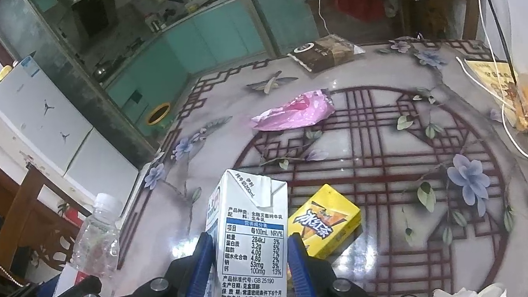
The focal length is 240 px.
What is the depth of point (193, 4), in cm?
229.9
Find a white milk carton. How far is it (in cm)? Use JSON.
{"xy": [248, 269], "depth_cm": 10.9}
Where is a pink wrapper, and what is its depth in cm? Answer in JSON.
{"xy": [293, 110], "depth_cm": 38.9}
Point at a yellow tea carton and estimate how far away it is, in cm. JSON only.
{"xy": [324, 218], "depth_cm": 24.8}
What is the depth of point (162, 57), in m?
2.289
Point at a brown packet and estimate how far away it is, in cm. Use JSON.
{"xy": [322, 51], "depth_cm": 46.1}
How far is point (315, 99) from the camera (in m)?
0.362
